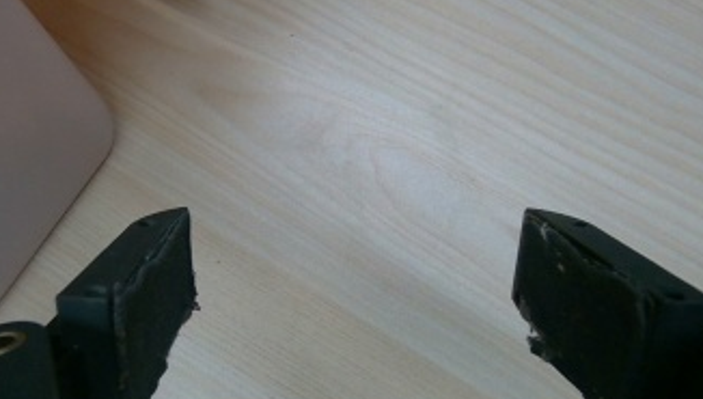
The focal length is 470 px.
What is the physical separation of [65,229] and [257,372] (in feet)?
0.342

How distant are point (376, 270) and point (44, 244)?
0.145 m

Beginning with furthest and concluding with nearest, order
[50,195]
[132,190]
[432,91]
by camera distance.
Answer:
[432,91]
[132,190]
[50,195]

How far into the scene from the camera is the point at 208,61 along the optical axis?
22.2 centimetres

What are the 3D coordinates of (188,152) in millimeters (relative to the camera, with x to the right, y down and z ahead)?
(-75, -22, 210)

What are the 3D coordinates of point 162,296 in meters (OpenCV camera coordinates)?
(-0.033, 0.017, 0.079)

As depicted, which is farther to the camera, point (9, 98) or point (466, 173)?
point (466, 173)

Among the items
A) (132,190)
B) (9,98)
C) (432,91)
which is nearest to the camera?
(9,98)

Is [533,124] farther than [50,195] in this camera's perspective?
Yes

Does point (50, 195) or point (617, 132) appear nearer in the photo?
point (50, 195)

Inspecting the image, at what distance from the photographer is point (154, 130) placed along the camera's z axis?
0.211 metres

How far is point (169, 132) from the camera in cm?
21.1

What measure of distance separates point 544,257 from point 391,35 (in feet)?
0.569

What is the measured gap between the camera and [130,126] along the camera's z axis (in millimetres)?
210

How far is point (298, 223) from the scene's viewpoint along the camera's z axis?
0.207 m

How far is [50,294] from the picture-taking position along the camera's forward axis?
0.616 feet

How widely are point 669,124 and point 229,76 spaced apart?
0.212m

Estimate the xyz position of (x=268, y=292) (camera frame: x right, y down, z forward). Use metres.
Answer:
(-0.036, 0.040, 0.198)

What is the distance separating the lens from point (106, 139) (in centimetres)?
19.5

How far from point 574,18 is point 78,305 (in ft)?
0.862

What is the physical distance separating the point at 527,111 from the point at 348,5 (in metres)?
0.102

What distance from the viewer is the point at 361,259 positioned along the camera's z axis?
0.206 meters

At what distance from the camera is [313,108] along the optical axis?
222 mm
